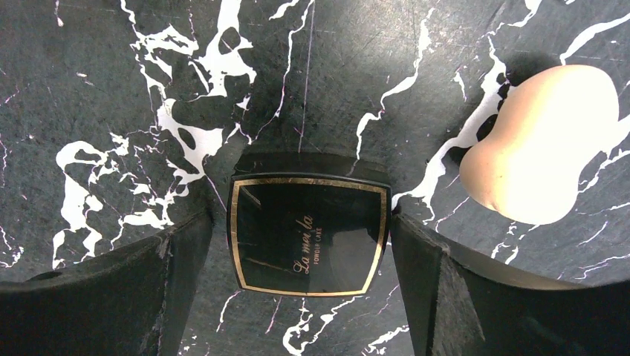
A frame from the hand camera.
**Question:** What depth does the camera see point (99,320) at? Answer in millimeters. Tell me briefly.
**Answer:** Roughly 73 millimetres from the viewpoint.

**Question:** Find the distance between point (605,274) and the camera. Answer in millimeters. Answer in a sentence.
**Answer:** That's 170 millimetres.

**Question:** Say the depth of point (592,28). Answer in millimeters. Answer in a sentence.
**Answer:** I'd estimate 111 millimetres.

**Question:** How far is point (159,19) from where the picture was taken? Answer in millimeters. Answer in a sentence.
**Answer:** The camera is 110 millimetres from point (159,19).

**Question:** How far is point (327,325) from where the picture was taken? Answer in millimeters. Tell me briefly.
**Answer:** About 191 millimetres from the camera.

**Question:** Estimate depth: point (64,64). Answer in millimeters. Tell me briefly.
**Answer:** Estimated at 118 millimetres.

